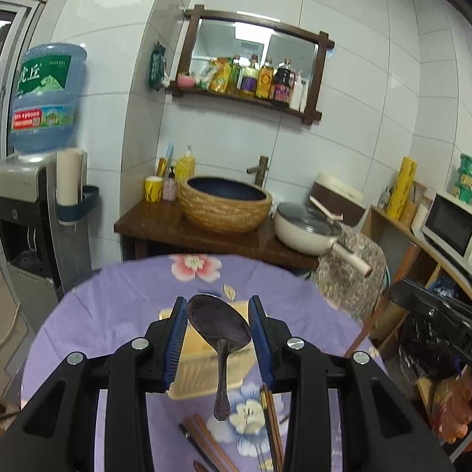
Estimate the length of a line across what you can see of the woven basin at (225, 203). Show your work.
Actual size ≈ 35.8 cm
Opposite edges: (176, 197), (268, 214)
Apparent size = sqrt((268 - 176)^2 + (214 - 197)^2) = 94 px
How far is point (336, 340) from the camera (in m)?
0.435
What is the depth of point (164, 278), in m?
0.543
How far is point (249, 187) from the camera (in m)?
1.006
